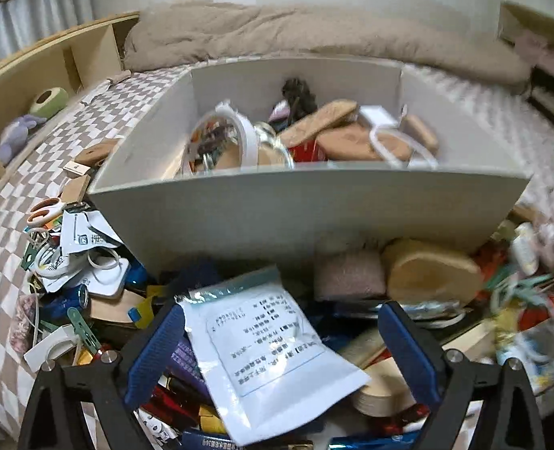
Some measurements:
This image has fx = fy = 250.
Is a white sachet in the frame? (yes/no) Yes.
What's the depth to the spot at (174, 334)? Use a full sentence. The camera is separated from the spot at (174, 334) by 3.7 inches.
Depth estimate for the spot at (223, 154), please. Use a full sentence. Relative to the camera, the spot at (223, 154) sits at a depth of 7.9 inches.
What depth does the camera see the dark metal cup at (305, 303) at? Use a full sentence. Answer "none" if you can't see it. none
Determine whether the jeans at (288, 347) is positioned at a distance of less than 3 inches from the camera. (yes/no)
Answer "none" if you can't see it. none
